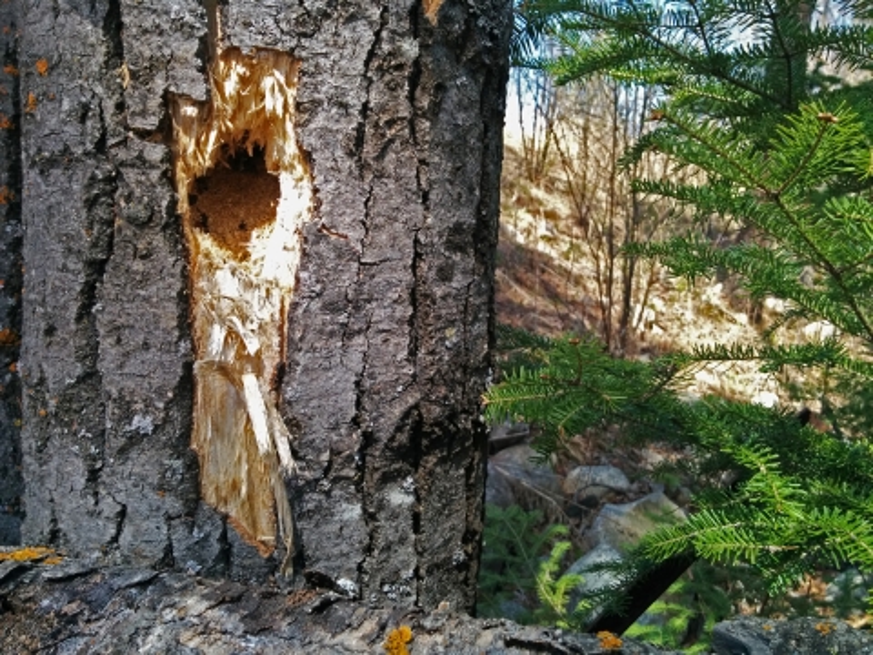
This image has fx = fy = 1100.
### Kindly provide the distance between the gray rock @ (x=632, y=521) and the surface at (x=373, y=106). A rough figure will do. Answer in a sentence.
Going straight from the gray rock @ (x=632, y=521) to the surface at (x=373, y=106) covers 61 inches.

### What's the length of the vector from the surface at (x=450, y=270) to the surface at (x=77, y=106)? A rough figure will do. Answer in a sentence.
Between the surface at (x=450, y=270) and the surface at (x=77, y=106), the distance is 16 inches.

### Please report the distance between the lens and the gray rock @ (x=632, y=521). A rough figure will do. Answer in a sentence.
The distance from the camera to the gray rock @ (x=632, y=521) comes out to 96 inches.

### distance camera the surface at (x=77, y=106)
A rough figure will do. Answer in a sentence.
The surface at (x=77, y=106) sits 44 inches from the camera.

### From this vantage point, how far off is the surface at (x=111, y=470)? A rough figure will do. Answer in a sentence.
In camera coordinates, the surface at (x=111, y=470) has a depth of 45 inches.

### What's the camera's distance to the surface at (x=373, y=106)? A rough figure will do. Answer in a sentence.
The depth of the surface at (x=373, y=106) is 43 inches.

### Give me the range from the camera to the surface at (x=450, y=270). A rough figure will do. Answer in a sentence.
The surface at (x=450, y=270) appears at a camera distance of 45 inches.

